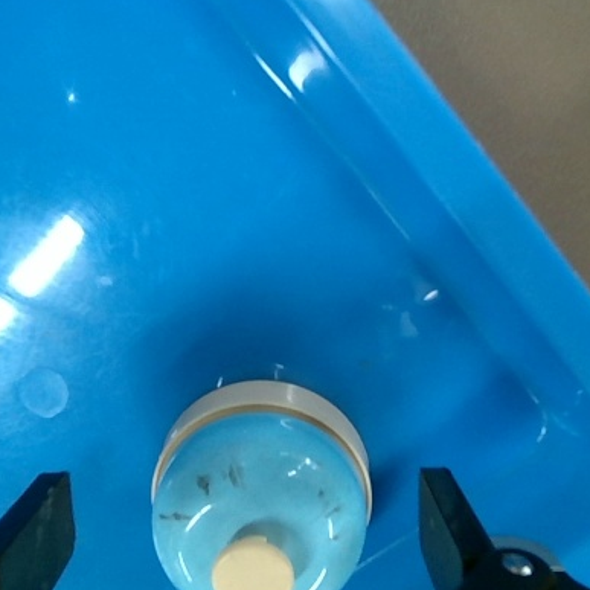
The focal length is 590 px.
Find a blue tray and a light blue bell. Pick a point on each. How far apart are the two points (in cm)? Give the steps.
Blue tray: pixel (98, 125), depth ≈ 15.7 cm
Light blue bell: pixel (258, 508), depth ≈ 13.9 cm
Difference across the image ≈ 10.4 cm
Depth difference = 15.7 - 13.9 = 1.8 cm
Straight-line distance = sqrt(difference across the image^2 + depth difference^2) = sqrt(10.4^2 + 1.8^2) = 10.6 cm
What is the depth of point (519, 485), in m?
0.163
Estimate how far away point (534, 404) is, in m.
0.169
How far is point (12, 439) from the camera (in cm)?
18.1
